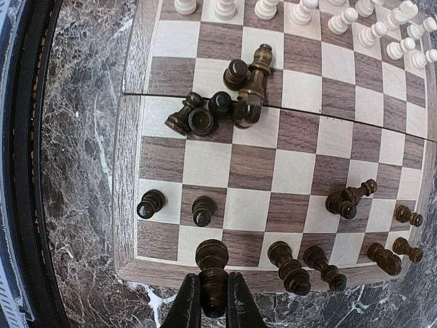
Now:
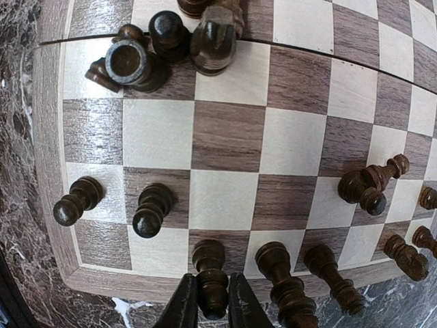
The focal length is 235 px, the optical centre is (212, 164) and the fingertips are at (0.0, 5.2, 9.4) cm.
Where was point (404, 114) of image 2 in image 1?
[375, 150]
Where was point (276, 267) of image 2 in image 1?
[281, 257]
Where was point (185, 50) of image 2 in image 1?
[228, 112]
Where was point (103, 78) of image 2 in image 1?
[179, 126]
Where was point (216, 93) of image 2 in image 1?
[245, 139]
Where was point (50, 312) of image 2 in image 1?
[84, 309]
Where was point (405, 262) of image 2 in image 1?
[382, 261]
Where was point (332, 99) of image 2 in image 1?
[319, 143]
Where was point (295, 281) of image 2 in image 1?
[294, 261]
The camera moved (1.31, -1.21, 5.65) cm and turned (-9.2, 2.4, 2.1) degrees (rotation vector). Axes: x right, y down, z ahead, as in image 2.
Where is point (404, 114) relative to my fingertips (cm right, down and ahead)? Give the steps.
Match in image 1: (375, 150)
Lens distortion: too large to triangulate
Depth: about 10.1 cm
Right of the camera: about 11.1 cm
Down from the camera: about -2.9 cm
From the fingertips = (right, down, depth) - fingertips = (11.1, -2.9, 10.1) - (0.0, 5.2, 9.4) = (11.1, -8.1, 0.7) cm
Is that point where the fingertips would close? no
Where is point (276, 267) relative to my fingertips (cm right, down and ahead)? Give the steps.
Match in image 1: (281, 257)
Lens distortion: large, but it has little effect on this depth
With the camera's turn undone = (281, 257) rotated by (9.2, -2.4, -2.1) degrees = (270, 213)
Parallax in y = 213 - 267 = -54 px
Pixels from centre = 213 - 164 = 49 px
Depth = (focal length * move down - pixels from centre * move ahead) / parallax = (235 * (-1.21) - 49 * 5.65) / (-54) = (-284.35 - 276.85) / (-54) = -561.2 / (-54) = 10.4 cm
Right of the camera: about 3.1 cm
Down from the camera: about 5.0 cm
From the fingertips = (right, down, depth) - fingertips = (3.1, 5.0, 10.4) - (0.0, 5.2, 9.4) = (3.1, -0.2, 1.0) cm
Is that point where the fingertips would close? maybe
